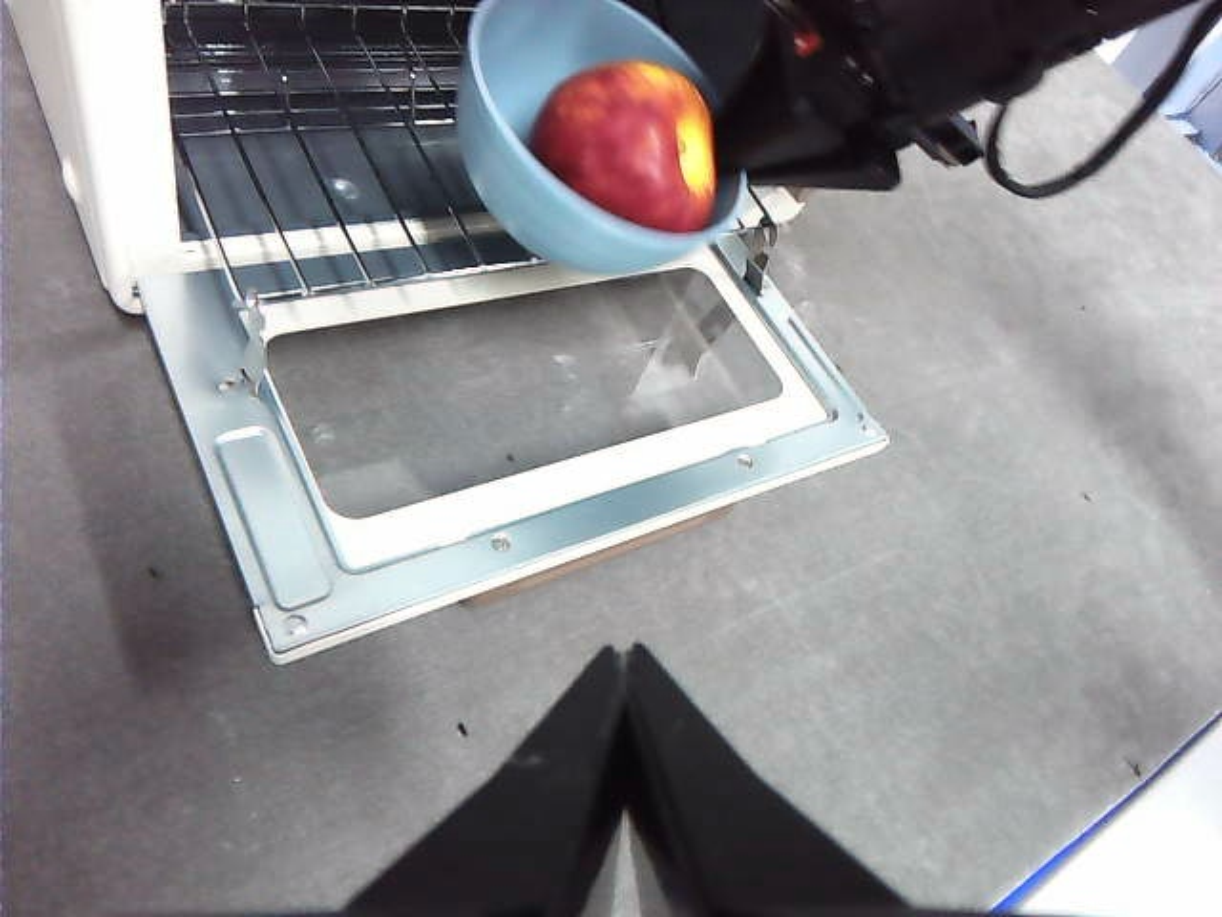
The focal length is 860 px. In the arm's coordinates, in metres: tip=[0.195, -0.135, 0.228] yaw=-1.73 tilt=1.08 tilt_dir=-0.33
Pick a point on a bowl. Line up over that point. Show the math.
Bowl: at (512, 176)
Spot straight below the gripper: below the picture
Error right in the picture ≈ -0.020 m
Error up in the picture ≈ 0.237 m
Picture right, in the arm's axes = (cos(yaw), sin(yaw)) = (cos(-1.73), sin(-1.73)) = (-0.159, -0.987)
Picture up, in the arm's axes = (-sin(yaw), cos(yaw)) = (0.987, -0.159)
Move = error right × picture right + error up × picture up = -0.020 × (-0.159, -0.987) + 0.237 × (0.987, -0.159) = (0.237, -0.018) m
Target = tip + move = (0.195, -0.135) + (0.237, -0.018) = (0.432, -0.153) m
Length of the move = √(0.237² + (-0.018)²) = 0.238 m
Lined up already (within 0.02 m)? 0.238 ≥ 0.02, so no
